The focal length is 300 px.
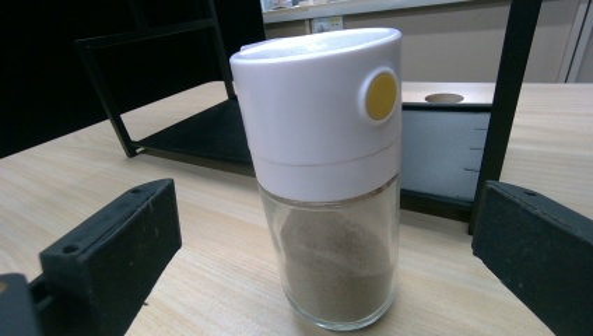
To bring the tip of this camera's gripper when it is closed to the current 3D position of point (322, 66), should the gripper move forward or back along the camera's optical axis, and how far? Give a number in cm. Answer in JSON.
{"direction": "back", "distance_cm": 3.1}

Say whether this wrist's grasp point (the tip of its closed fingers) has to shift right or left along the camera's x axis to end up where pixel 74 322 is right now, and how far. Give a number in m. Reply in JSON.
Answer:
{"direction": "left", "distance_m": 0.051}

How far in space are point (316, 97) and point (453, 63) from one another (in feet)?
5.306

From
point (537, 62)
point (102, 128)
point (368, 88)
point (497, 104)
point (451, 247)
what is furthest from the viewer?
point (537, 62)

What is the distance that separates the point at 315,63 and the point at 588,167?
286 millimetres

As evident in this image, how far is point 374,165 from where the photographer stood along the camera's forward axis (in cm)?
10.0

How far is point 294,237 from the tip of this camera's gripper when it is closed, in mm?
21

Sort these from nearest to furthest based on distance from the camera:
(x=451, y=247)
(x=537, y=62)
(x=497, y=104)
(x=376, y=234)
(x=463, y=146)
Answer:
(x=376, y=234) < (x=497, y=104) < (x=451, y=247) < (x=463, y=146) < (x=537, y=62)

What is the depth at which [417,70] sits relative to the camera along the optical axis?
1.542 meters

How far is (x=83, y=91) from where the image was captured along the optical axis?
90.1 cm

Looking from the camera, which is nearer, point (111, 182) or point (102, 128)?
point (111, 182)

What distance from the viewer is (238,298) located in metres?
0.175

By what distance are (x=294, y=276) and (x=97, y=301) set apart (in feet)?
0.287

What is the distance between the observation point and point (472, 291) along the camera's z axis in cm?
16.0

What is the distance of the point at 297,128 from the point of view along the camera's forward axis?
0.091 meters

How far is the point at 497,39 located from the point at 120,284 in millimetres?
1641

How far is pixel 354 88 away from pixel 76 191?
33.9 cm

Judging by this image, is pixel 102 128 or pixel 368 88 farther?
pixel 102 128

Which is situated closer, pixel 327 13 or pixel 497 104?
pixel 497 104

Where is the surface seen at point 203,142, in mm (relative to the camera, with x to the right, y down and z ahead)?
(-108, -32, 357)

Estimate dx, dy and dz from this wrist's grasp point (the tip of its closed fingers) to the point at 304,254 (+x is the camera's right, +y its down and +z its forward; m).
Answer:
(-0.006, 0.026, 0.009)

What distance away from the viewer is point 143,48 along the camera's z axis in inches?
34.99

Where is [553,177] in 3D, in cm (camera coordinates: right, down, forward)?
(20.5, 0.6, 24.0)

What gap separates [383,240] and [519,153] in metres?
0.235

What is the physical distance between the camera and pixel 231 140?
354 mm

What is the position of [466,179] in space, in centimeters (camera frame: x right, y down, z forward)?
(12.4, 0.8, 22.0)

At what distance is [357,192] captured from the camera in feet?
0.336
